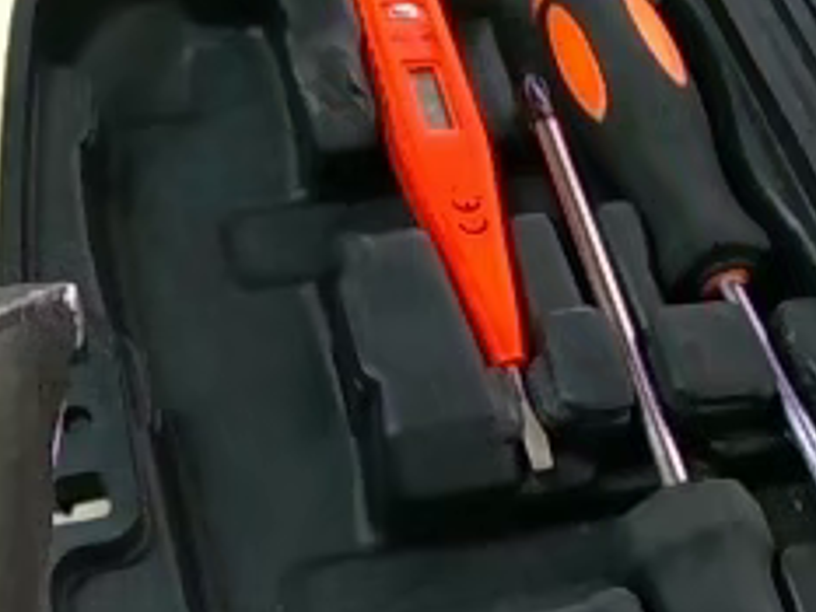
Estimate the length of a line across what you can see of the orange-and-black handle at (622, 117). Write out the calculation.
Actual size ≈ 2.4 cm
Endpoints: (575, 139), (693, 87)
Size in pixels = √((693 − 575)² + (139 − 87)²) = 129 px
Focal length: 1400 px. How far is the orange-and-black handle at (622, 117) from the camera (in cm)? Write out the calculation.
Distance = focal length × actual size / size in pixels = 1400 × 2.4 / 129 = 26.0 cm
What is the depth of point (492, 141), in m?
0.263
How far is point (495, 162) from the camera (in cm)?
25.7
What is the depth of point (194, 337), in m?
0.242
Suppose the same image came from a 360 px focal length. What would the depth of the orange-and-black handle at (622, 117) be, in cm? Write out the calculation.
Distance = focal length × actual size / size in pixels = 360 × 2.4 / 129 = 6.7 cm
